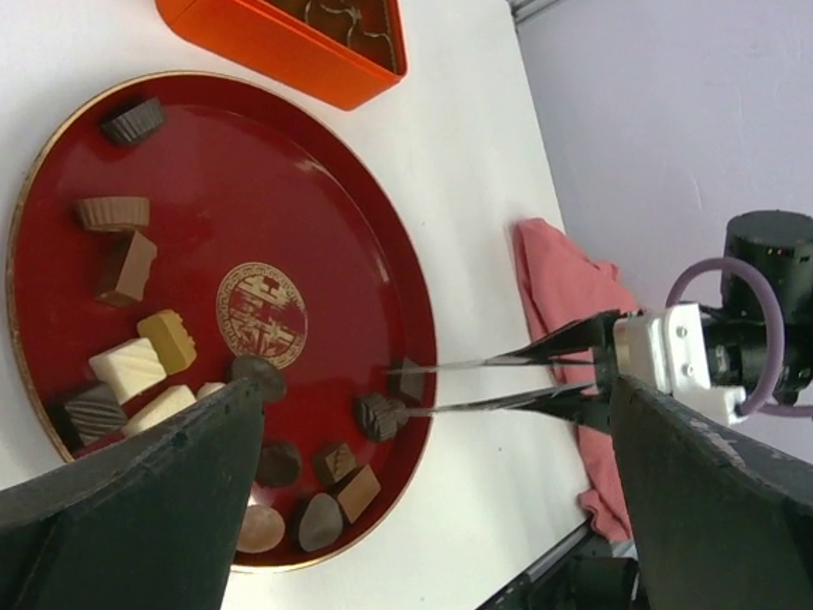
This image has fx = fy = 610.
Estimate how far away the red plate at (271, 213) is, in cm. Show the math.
True size ~ 29.5 cm
Edge pixels: (25, 186), (427, 436)
Size in the image = sqrt((427 - 25)**2 + (436 - 186)**2) = 473 px
Depth = focal length * true size / size in the image = 610 * 29.5 / 473 = 38.0 cm
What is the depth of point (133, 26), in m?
0.362
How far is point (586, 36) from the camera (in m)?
0.899
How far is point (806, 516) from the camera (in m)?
0.067
